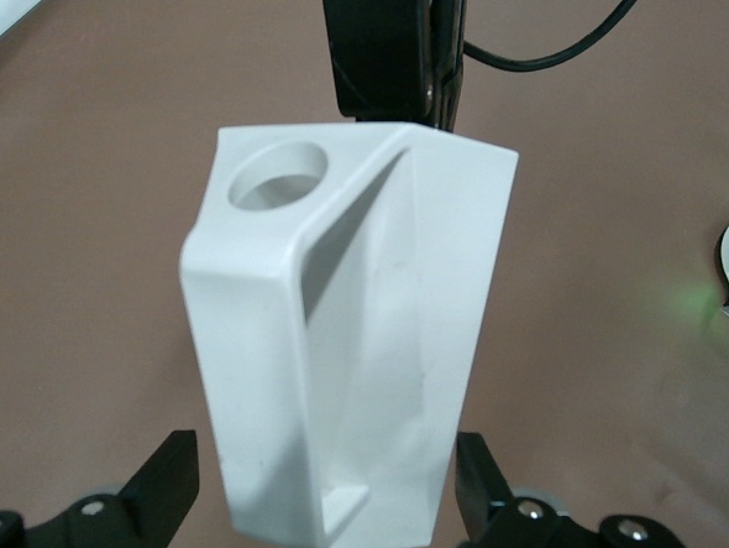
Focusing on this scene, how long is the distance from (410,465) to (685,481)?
664 mm

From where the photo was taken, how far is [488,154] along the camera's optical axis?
15.4cm

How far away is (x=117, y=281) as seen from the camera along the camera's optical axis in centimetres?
56.1

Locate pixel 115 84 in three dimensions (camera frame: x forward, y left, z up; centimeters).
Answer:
(60.0, 31.5, 23.9)

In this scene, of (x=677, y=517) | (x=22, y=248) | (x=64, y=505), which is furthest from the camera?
(x=677, y=517)

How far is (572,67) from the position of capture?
72.5 centimetres

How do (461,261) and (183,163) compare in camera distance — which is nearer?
(461,261)

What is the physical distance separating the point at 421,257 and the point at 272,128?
0.060m

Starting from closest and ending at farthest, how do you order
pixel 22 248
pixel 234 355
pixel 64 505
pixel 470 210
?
1. pixel 234 355
2. pixel 470 210
3. pixel 64 505
4. pixel 22 248

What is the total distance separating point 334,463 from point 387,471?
0.020 meters

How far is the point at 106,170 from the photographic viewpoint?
1.905 ft

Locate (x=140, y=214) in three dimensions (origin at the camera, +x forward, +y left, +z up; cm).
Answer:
(57.9, 27.4, 7.2)

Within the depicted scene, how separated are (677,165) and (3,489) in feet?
3.207

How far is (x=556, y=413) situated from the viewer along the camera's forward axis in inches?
24.68

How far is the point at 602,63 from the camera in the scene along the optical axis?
0.736 metres

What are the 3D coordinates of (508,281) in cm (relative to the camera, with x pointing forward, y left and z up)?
(64.7, -19.3, -1.0)

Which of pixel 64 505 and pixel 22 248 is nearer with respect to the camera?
pixel 64 505

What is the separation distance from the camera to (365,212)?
14.2 centimetres

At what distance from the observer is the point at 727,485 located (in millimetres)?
652

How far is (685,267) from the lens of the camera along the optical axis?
699 millimetres

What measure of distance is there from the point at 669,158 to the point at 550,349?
0.356 m

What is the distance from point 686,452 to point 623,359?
0.151 meters
